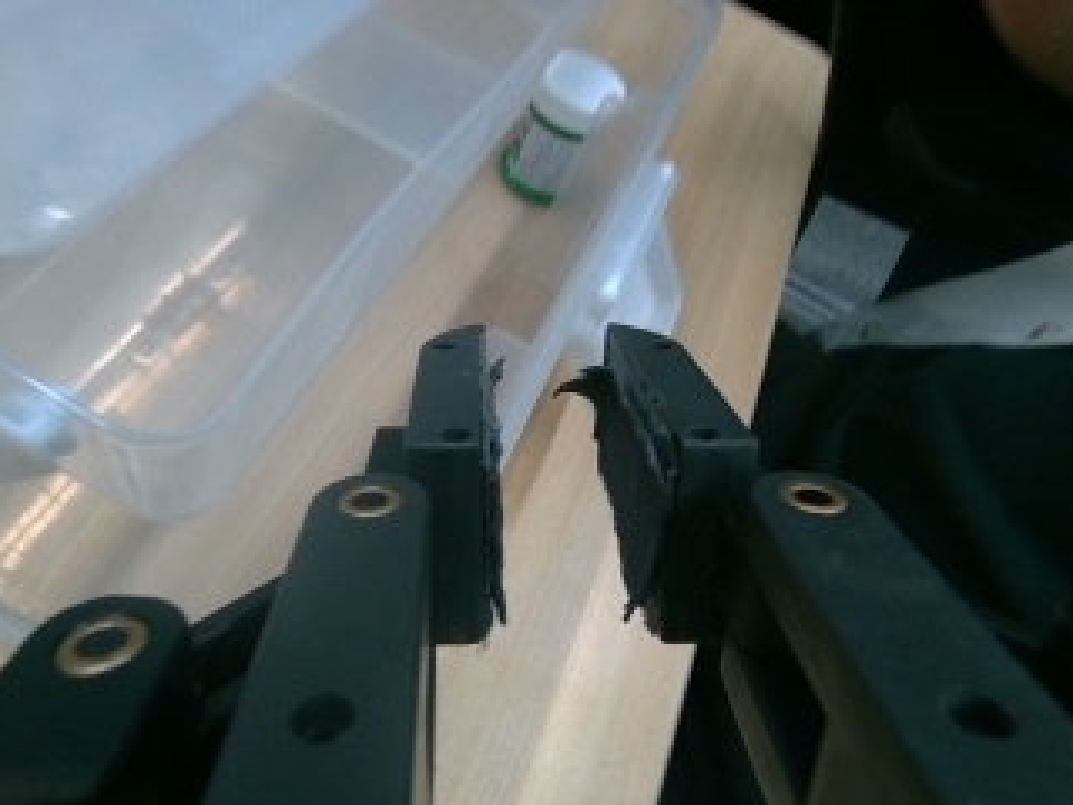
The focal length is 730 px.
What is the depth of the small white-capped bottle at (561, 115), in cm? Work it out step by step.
Real size: about 6.4 cm
Edges: (513, 186), (598, 62)
Apparent size = sqrt((598 - 513)^2 + (186 - 62)^2) = 150 px
Depth = focal length * real size / apparent size = 730 * 6.4 / 150 = 31.1 cm
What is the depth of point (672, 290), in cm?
25.2
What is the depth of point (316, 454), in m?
0.249
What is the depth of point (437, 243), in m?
0.314
